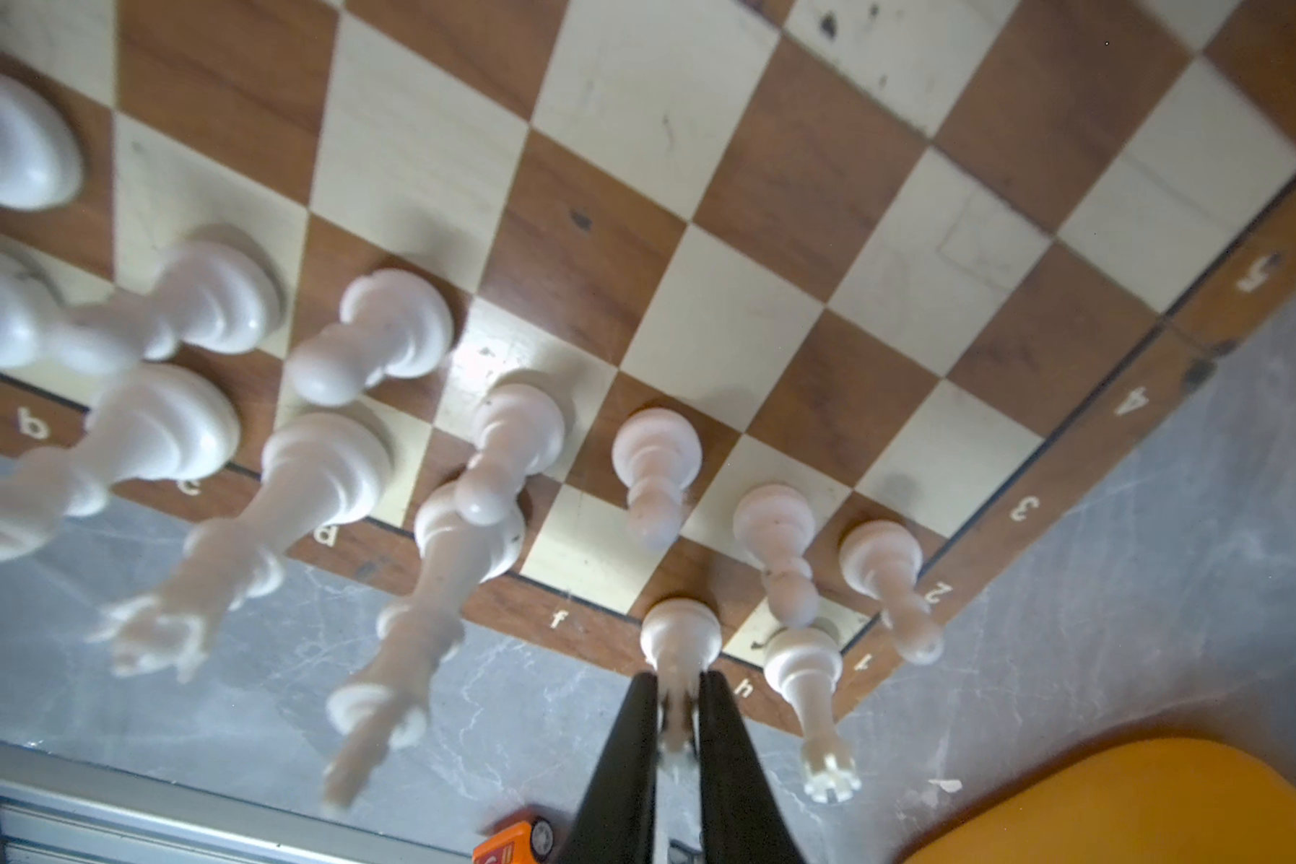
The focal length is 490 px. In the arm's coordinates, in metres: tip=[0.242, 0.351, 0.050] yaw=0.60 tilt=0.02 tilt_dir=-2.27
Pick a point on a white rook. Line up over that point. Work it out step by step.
White rook: pixel (806, 665)
Where the gripper would land: (673, 652)
Gap right in the picture ≈ 0.030 m
Gap up in the picture ≈ -0.007 m
Picture right, in the arm's axes = (cos(yaw), sin(yaw)) = (cos(0.60), sin(0.60)) = (0.825, 0.565)
Picture up, in the arm's axes = (-sin(yaw), cos(yaw)) = (-0.565, 0.825)
Move = gap right × picture right + gap up × picture up = 0.030 × (0.825, 0.565) + (-0.007) × (-0.565, 0.825) = (0.029, 0.011) m
Target = tip + move = (0.242, 0.351) + (0.029, 0.011) = (0.271, 0.362) m
Length of the move = √(0.029² + 0.011²) = 0.031 m
Lined up before moving (within 0.02 m)? 0.031 ≥ 0.02, so no
